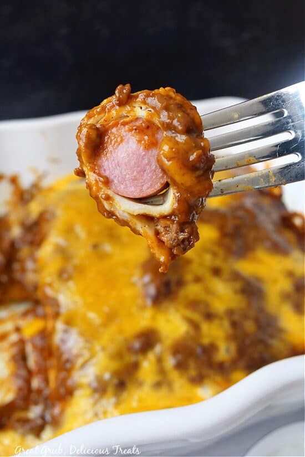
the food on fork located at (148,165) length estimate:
5.0cm
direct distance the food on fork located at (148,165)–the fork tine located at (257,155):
3.5cm
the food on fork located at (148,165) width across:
3.5cm
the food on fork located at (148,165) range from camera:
21.9cm
